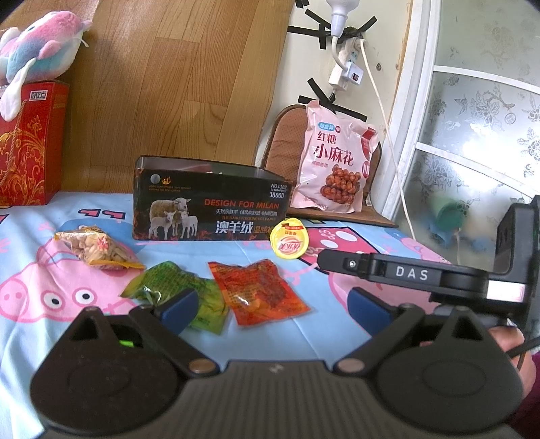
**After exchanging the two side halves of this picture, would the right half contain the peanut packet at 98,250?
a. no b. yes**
b

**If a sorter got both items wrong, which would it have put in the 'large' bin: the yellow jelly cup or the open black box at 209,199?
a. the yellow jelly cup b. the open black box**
a

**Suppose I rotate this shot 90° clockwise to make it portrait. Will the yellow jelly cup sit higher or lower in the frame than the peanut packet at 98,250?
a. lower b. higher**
a

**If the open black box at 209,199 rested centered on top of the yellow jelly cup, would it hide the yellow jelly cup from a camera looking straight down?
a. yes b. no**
a

